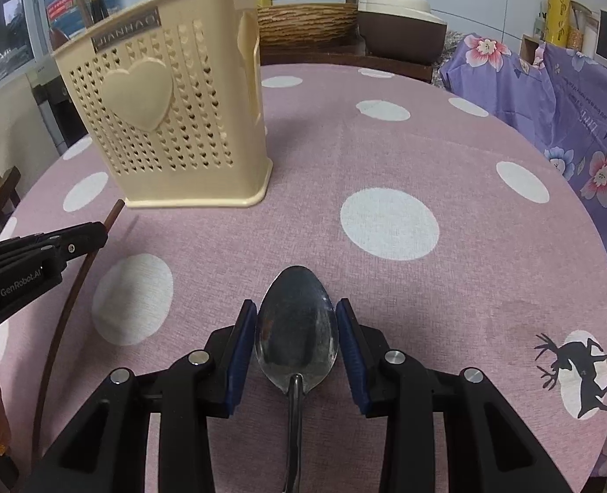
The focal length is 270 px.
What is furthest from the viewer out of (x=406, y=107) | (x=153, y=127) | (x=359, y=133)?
(x=406, y=107)

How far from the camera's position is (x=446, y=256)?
0.16 metres

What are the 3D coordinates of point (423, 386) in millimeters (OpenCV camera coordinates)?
(35, 41, 65)

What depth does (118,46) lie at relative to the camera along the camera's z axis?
94 mm

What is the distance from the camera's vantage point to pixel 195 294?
14.9 cm

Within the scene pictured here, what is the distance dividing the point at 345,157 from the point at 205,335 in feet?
0.61

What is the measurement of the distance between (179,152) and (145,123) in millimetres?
32

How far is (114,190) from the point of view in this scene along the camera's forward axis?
22.5 cm

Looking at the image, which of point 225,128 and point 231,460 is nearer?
point 231,460

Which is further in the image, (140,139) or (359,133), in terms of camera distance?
(359,133)

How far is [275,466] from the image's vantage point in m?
0.09

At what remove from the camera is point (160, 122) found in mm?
140

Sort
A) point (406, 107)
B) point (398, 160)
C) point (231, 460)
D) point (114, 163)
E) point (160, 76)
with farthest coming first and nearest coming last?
point (406, 107) > point (398, 160) > point (114, 163) > point (160, 76) > point (231, 460)

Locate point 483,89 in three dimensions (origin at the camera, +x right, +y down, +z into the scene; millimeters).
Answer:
(445, -378, 466)

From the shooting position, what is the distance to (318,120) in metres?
0.28

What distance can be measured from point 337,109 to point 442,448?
0.34 metres

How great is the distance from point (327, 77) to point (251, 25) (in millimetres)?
324

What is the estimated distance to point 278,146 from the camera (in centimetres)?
24.7

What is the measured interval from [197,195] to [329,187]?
102 millimetres

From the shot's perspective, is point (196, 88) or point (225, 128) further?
point (225, 128)

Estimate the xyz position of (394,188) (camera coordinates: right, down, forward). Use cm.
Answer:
(7.3, -4.6, 20.3)

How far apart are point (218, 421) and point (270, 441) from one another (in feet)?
0.09

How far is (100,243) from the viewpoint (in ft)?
0.47
